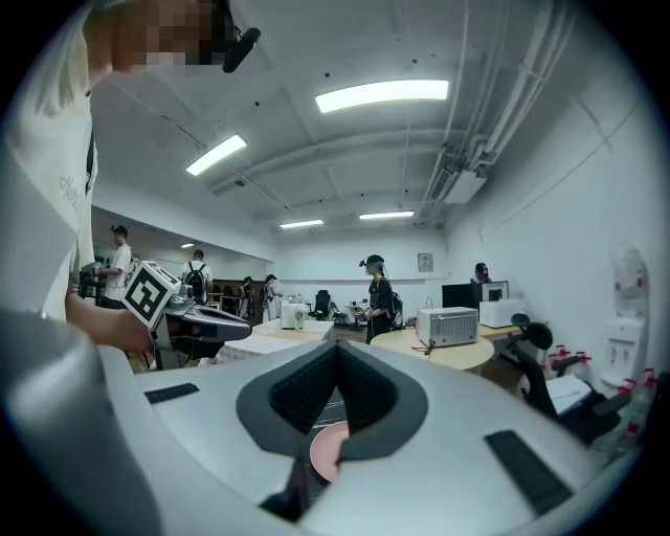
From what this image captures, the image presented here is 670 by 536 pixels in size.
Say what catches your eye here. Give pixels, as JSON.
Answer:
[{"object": "pink bowl", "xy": [328, 451]}]

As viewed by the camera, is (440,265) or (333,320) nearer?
(440,265)

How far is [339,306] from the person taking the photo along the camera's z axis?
15.910 ft

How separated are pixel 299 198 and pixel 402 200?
8.312 feet

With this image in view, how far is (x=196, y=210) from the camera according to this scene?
2847 millimetres

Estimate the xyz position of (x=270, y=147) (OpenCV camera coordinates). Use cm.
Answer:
(-115.2, -207.1, 227.6)

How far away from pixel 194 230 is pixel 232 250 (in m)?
1.206

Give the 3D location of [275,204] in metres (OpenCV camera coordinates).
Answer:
(-1.676, -1.681, 4.064)

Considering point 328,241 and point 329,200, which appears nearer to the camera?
point 329,200

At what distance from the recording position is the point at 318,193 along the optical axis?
3610 millimetres

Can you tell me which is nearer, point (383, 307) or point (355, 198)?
point (383, 307)

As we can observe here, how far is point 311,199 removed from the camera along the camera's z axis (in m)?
3.863

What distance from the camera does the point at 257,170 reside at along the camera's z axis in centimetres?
274.5

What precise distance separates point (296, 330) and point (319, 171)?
287.7 centimetres

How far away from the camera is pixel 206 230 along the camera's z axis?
10.419 ft

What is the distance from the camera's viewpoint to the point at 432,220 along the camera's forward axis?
4.069 m

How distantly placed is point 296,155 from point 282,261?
3823 mm

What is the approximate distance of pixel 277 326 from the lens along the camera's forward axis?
1.687 metres
